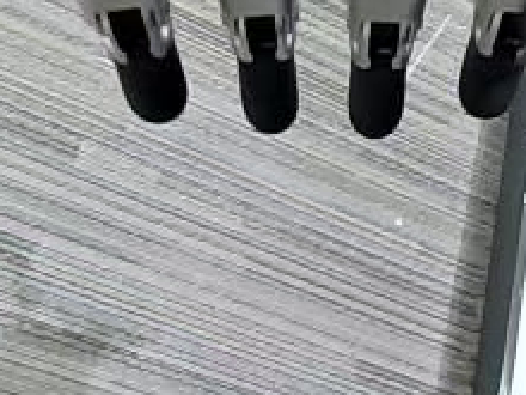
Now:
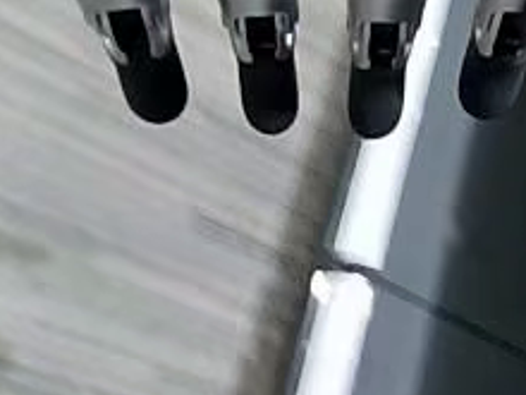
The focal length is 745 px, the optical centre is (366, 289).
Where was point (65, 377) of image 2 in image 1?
out of view
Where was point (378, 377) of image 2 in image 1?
out of view
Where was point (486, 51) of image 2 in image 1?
on the gripper
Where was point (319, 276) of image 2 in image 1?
out of view
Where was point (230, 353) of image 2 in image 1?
out of view
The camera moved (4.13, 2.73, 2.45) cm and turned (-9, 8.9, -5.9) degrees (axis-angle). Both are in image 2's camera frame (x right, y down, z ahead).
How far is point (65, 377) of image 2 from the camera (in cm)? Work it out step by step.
Same point in image 1: out of view, so can't triangulate
Depth: about 60.3 cm
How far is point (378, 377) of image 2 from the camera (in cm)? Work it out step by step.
Same point in image 1: out of view, so can't triangulate
Depth: about 59.4 cm
